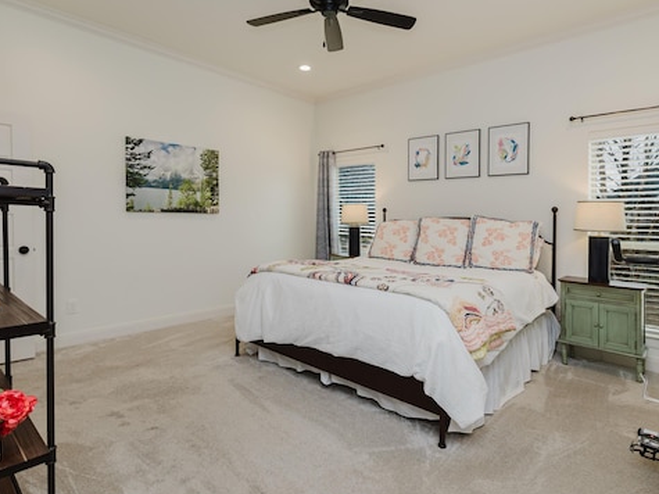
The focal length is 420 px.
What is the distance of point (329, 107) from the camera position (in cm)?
574

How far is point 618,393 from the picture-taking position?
9.08 ft

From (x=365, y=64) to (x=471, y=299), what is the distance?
3111 millimetres

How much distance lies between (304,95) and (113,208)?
113 inches

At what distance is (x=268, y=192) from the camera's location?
5434 mm

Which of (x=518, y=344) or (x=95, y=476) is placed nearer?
(x=95, y=476)

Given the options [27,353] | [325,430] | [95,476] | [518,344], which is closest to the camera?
[95,476]

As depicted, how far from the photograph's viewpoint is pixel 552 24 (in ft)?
11.5

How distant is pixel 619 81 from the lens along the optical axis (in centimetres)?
337

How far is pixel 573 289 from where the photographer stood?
326cm

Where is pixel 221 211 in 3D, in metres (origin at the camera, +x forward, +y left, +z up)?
(4.93, 1.24, 0.41)

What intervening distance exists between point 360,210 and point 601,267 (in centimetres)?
256

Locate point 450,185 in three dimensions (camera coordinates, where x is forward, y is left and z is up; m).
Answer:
(4.48, -1.31, 0.66)

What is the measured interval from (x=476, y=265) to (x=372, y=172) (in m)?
2.05

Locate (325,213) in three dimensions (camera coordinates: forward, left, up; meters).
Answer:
(5.58, 0.04, 0.45)

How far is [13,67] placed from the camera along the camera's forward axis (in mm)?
3507

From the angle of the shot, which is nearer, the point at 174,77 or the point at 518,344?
the point at 518,344

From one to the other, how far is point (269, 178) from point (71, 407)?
3445 mm

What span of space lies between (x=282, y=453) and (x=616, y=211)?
2.90 metres

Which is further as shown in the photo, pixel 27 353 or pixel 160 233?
pixel 160 233

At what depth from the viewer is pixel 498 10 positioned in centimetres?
331

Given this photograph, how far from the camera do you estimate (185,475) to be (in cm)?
196

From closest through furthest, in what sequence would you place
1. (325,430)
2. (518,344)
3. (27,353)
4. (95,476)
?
1. (95,476)
2. (325,430)
3. (518,344)
4. (27,353)
